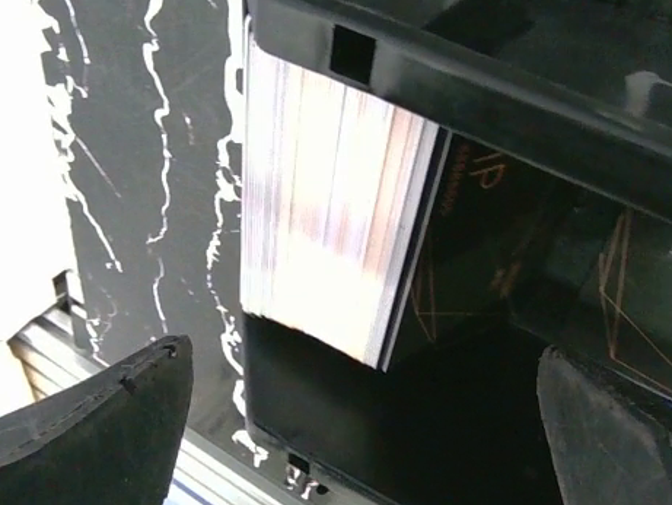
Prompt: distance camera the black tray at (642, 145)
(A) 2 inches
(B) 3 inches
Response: (B)

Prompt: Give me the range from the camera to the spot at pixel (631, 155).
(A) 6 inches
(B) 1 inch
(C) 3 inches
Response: (C)

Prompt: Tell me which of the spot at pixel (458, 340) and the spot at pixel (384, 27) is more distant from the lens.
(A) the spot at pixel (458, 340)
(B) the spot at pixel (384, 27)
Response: (A)

